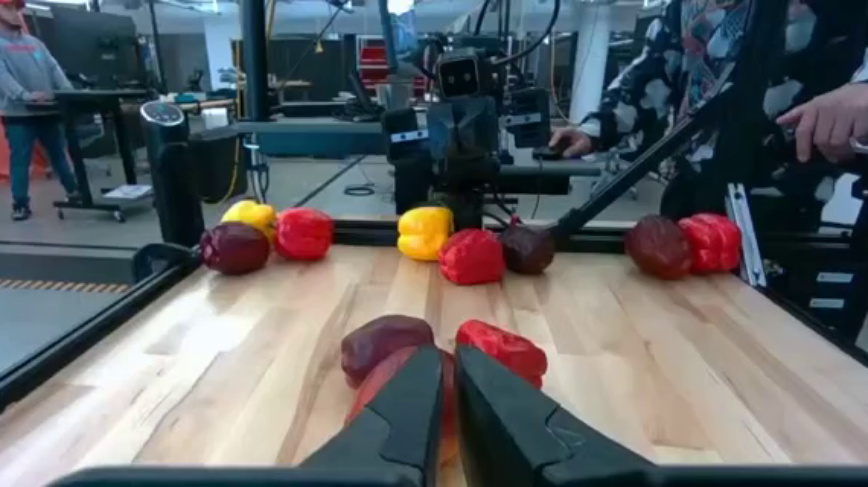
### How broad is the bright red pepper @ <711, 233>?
~6.8 centimetres

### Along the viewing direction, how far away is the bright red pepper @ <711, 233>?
~64.1 centimetres

